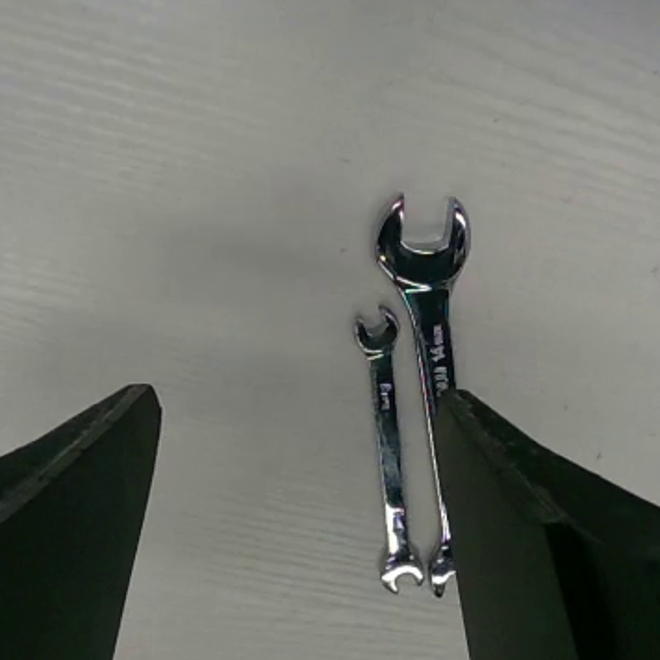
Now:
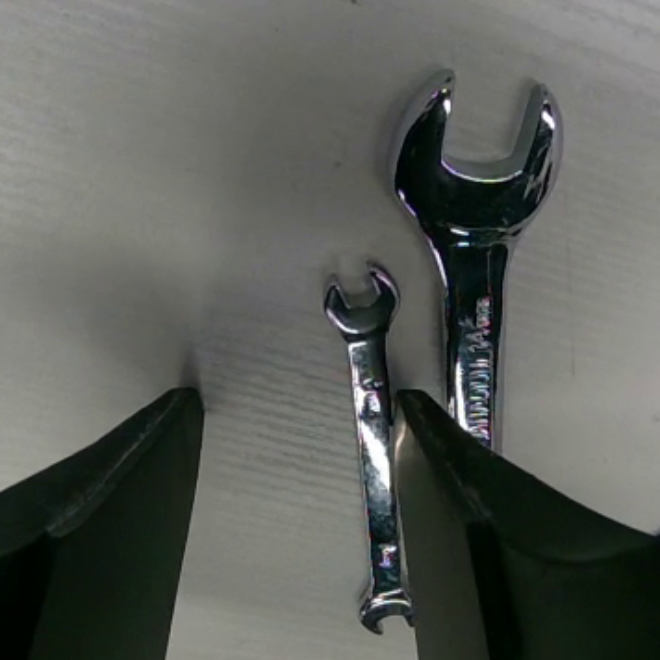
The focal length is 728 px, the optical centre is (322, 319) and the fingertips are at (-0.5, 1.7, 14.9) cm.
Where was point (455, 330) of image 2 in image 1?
[421, 347]
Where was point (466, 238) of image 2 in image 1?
[421, 287]
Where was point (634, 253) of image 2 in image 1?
[525, 291]
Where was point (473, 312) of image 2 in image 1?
[432, 334]
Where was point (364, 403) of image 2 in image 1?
[378, 401]
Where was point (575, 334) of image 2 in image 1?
[498, 347]
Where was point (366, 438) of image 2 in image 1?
[381, 428]
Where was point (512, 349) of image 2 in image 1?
[459, 359]
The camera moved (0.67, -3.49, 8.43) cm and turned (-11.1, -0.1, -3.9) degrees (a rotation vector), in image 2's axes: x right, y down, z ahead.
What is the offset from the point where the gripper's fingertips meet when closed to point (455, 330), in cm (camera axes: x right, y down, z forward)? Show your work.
Match in image 1: (421, 347)
Lens distortion: small
Without the rotation = (421, 347) rotated by (11.1, 0.1, 3.9) degrees = (426, 212)
Shift in y = 212 - 330 = -118 px
Pixels from centre = 212 - 319 = -107 px
Depth = (focal length · move down - pixels from centre · move ahead) / shift = (728 · (-3.49) - (-107) · 8.43) / (-118) = (-2540.72 - (-902.01)) / (-118) = -1638.71 / (-118) = 13.9 cm
Right of the camera = (x - centre x) · depth / focal length = (455 - 322) · 13.9 / 728 = 2.5 cm
Down from the camera = (y - centre y) · depth / focal length = (330 - 319) · 13.9 / 728 = 0.2 cm
Offset = (right, down, depth) - fingertips = (2.5, 0.2, 13.9) - (-0.5, 1.7, 14.9) = (3.0, -1.5, -1.0) cm
If I closed now, would that point be between the fingertips? maybe
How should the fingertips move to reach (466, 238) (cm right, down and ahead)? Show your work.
Match in image 1: (421, 287)
Lens distortion: small
Without the rotation = (421, 287) rotated by (11.1, 0.1, 3.9) degrees = (432, 150)
Shift in y = 150 - 238 = -88 px
Pixels from centre = 150 - 319 = -169 px
Depth = (focal length · move down - pixels from centre · move ahead) / shift = (728 · (-3.49) - (-169) · 8.43) / (-88) = (-2540.72 - (-1424.67)) / (-88) = -1116.05 / (-88) = 12.7 cm
Right of the camera = (x - centre x) · depth / focal length = (466 - 322) · 12.7 / 728 = 2.5 cm
Down from the camera = (y - centre y) · depth / focal length = (238 - 319) · 12.7 / 728 = -1.4 cm
Offset = (right, down, depth) - fingertips = (2.5, -1.4, 12.7) - (-0.5, 1.7, 14.9) = (3.0, -3.1, -2.2) cm
If I closed now, would that point be between the fingertips? no
